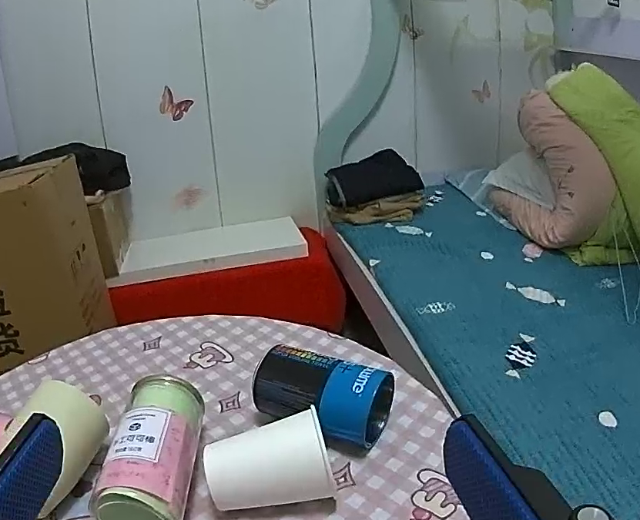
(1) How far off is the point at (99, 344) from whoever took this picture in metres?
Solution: 0.55
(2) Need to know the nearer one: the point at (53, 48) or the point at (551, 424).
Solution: point at (551, 424)
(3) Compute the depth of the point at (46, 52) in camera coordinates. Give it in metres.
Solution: 1.42
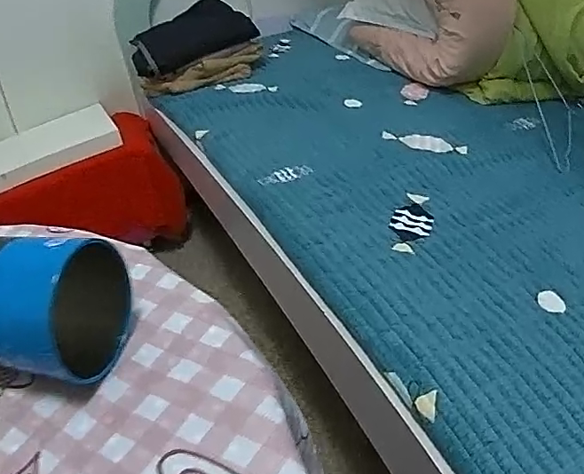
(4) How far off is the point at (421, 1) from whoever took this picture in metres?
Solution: 1.30
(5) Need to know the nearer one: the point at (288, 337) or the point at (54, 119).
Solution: point at (288, 337)
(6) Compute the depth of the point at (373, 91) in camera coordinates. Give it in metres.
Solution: 1.30
